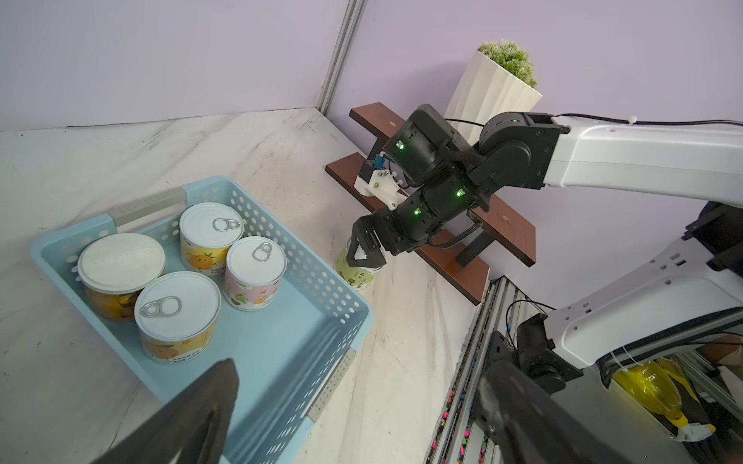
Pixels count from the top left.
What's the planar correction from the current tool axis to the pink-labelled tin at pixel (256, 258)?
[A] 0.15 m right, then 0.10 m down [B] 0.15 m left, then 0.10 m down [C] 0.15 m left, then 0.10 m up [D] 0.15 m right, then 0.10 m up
[B] 0.15 m left, then 0.10 m down
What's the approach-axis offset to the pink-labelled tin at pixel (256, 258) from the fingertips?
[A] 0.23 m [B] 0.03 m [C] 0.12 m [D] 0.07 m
[A] 0.23 m
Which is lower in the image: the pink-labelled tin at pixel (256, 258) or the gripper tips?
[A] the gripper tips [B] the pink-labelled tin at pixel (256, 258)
[A] the gripper tips
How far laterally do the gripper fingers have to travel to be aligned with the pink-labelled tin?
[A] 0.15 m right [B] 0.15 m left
[B] 0.15 m left
